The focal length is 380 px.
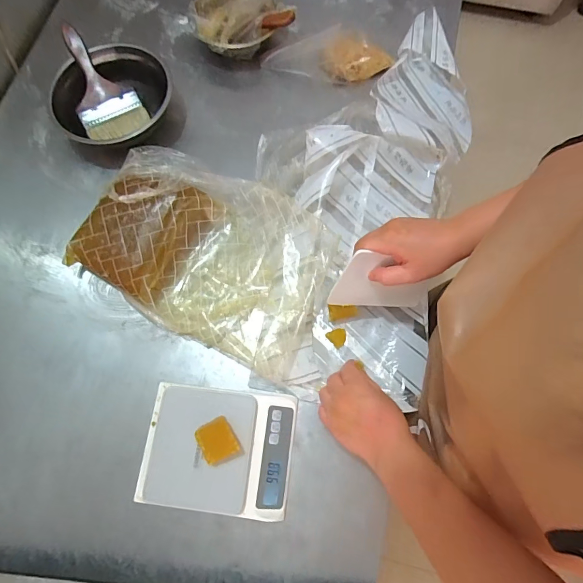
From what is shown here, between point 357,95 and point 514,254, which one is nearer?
point 514,254

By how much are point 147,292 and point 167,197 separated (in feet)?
0.455

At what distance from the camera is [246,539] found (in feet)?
1.544

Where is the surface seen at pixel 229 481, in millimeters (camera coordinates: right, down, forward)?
(-77, 236, 467)

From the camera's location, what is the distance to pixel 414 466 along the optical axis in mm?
375

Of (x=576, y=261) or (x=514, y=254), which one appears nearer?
(x=576, y=261)

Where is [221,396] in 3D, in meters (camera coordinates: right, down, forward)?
(-0.092, 0.138, 0.494)

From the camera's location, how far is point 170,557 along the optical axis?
0.470 m

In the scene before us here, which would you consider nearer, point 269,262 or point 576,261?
point 576,261

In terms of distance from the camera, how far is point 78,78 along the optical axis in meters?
0.636

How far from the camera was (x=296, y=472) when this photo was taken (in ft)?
1.611

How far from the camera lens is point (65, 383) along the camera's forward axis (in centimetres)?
52.6

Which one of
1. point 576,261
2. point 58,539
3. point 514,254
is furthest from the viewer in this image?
point 58,539

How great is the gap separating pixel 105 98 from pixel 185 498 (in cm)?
63.8

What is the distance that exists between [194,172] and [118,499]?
45.8cm

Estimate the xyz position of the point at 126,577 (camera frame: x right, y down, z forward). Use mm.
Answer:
(-203, 353, 463)

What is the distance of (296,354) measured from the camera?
1.734 feet

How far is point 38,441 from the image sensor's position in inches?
19.70

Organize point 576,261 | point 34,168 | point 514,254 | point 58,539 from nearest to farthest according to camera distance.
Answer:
point 576,261
point 514,254
point 58,539
point 34,168

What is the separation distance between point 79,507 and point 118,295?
28.6 centimetres

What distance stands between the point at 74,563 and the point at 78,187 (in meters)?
0.544

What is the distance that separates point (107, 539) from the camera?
1.563 feet

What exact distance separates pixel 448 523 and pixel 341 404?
0.154 metres
